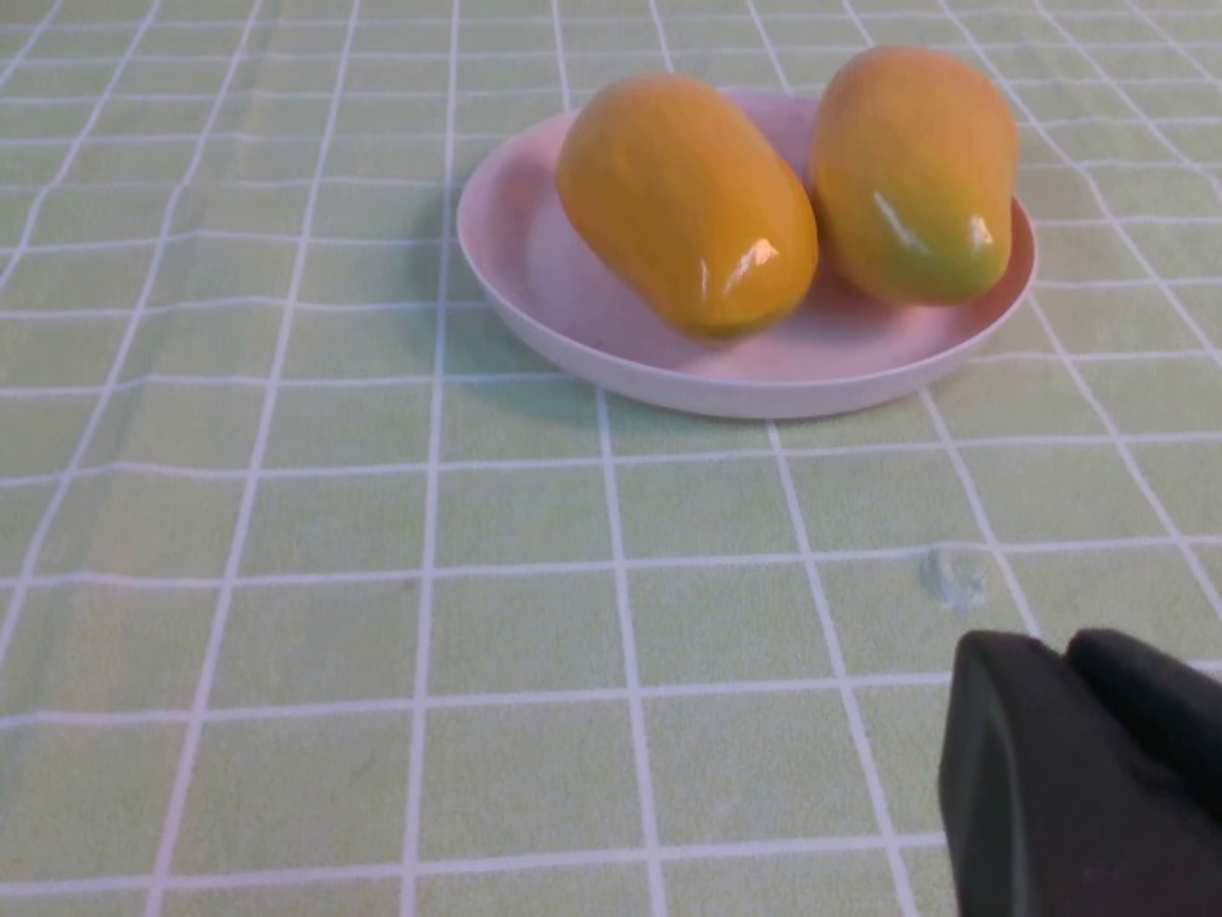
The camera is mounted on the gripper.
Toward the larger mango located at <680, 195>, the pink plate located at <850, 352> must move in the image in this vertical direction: up.
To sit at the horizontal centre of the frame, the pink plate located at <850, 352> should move left.
